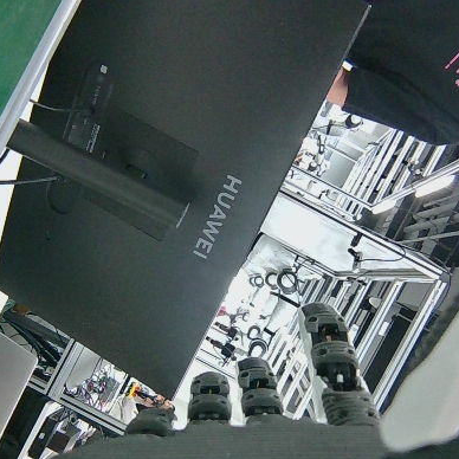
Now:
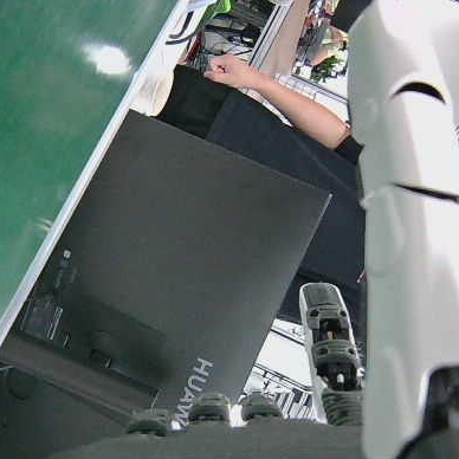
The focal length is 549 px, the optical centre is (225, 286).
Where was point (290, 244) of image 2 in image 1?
[325, 59]
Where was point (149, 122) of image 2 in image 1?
out of view
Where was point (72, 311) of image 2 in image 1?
[109, 128]
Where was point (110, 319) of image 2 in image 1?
[145, 137]
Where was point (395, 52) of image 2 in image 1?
out of view
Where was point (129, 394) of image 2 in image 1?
[162, 202]
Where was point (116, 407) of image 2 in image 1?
[150, 213]
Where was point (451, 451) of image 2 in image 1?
on the gripper
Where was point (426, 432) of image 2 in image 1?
on the gripper
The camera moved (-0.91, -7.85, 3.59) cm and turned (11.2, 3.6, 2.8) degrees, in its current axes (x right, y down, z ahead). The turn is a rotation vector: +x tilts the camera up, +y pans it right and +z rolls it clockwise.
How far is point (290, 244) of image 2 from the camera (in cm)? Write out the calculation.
Same point in image 1: (325, 59)
Lens distortion: small
Corrected for the turn = (325, 59) rotated by (-11.2, -3.6, -2.8) degrees = (277, 175)
Shift in y = 175 - 244 = -69 px
Pixels from centre = 175 - 286 = -111 px
Depth = (focal length · move down - pixels from centre · move ahead) / shift = (549 · (-7.85) - (-111) · 3.59) / (-69) = (-4309.65 - (-398.49)) / (-69) = -3911.16 / (-69) = 56.7 cm
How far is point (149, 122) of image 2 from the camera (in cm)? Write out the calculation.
Same point in image 1: out of view, so can't triangulate
Depth ≈ 58.5 cm
